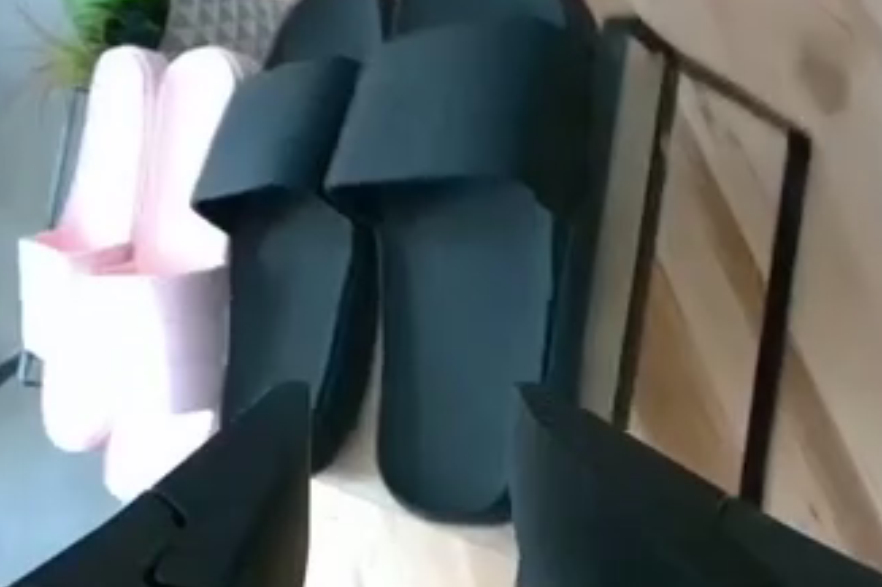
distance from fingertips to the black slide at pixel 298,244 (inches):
11.9
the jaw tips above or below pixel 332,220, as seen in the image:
below
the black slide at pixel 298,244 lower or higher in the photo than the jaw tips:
higher
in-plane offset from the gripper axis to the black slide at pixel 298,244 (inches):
1.3 left, then 2.8 down
